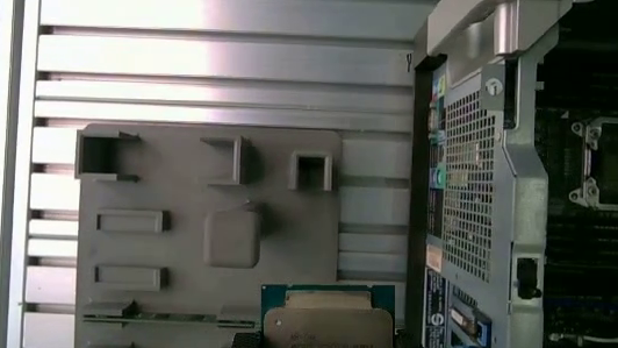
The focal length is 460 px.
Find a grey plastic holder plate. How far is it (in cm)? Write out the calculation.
Pixel: (200, 185)
Opposite edges: (78, 247), (337, 254)
Size in the image = √((337 − 78)² + (254 − 247)²) = 259 px
True size ≈ 21.7 cm
Depth = focal length × true size ÷ size in the image = 460 × 21.7 ÷ 259 = 38.5 cm
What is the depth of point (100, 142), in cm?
37.6
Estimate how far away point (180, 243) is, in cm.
38.5
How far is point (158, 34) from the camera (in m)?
0.397
